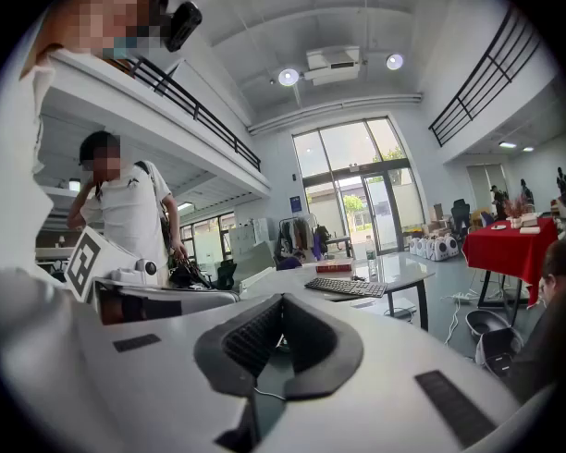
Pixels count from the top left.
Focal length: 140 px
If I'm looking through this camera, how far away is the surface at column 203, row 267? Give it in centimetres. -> Its depth is about 453.3 centimetres.
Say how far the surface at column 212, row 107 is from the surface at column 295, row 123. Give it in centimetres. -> Just about 267.3 centimetres.
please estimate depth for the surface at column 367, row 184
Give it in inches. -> Estimated at 141.6 inches.
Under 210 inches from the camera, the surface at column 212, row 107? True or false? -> true
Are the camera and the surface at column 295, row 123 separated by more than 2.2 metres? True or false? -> true
